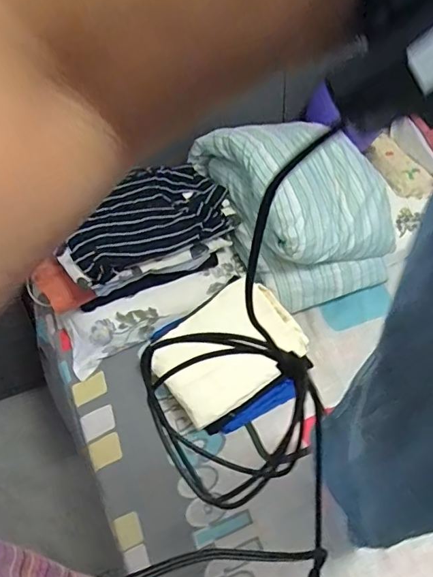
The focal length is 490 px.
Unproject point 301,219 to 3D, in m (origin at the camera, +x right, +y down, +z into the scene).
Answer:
(0.182, -0.144, 1.065)

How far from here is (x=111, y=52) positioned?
0.896 feet

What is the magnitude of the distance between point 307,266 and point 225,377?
336 millimetres

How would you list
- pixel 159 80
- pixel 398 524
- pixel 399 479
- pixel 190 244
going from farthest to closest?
pixel 190 244 → pixel 398 524 → pixel 399 479 → pixel 159 80

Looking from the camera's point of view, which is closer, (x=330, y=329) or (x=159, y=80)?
(x=159, y=80)

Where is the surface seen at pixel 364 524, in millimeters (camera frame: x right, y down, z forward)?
(205, 326, 651)

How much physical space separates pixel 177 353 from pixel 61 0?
2.614 ft

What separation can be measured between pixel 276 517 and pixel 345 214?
2.201ft

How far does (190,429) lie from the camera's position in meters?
0.962

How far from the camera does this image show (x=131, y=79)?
1.021ft

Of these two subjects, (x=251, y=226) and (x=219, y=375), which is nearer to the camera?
(x=219, y=375)

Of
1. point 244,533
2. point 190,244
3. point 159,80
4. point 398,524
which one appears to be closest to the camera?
point 159,80

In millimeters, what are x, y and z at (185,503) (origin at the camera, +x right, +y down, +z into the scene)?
(-59, 407, 887)

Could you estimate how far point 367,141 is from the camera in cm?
132.7

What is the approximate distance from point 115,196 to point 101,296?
0.221m

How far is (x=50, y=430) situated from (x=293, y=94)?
1185 millimetres

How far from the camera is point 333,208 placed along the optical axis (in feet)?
3.698

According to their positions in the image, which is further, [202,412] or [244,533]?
[202,412]

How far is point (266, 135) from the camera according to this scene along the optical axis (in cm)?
111.6

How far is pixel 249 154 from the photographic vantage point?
1112mm

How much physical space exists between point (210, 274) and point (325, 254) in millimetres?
271

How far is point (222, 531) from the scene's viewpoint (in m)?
0.852

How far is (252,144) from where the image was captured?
1112mm
